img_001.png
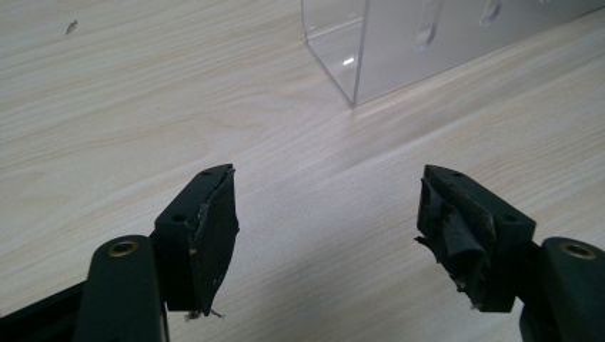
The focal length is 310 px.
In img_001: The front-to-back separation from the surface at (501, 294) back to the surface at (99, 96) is 136 millimeters.
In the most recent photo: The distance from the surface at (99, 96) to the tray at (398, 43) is 193 millimeters.
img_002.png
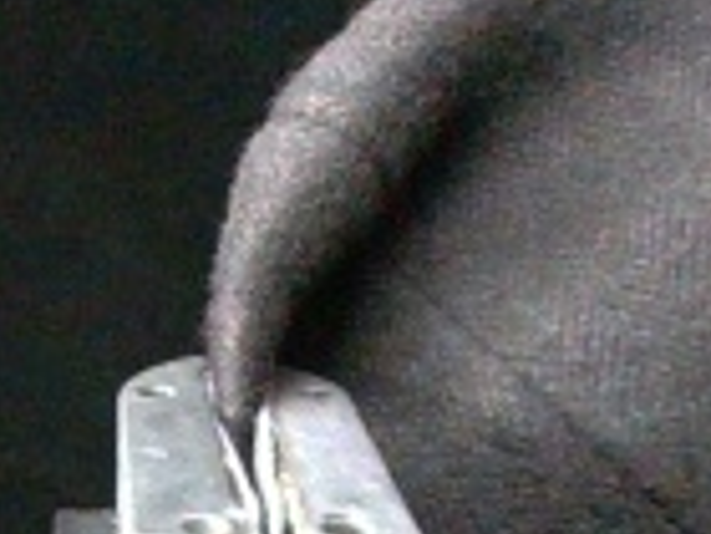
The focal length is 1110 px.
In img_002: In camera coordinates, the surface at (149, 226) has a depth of 1306 millimeters.
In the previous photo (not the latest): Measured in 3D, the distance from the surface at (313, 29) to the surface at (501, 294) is 192 millimeters.
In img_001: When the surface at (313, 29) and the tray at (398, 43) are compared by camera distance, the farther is the surface at (313, 29).
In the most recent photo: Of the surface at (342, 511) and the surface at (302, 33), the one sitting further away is the surface at (302, 33).
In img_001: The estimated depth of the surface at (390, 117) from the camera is 184 millimeters.
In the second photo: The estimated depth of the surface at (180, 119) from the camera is 1308 millimeters.
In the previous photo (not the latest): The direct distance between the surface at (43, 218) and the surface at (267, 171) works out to 123 millimeters.
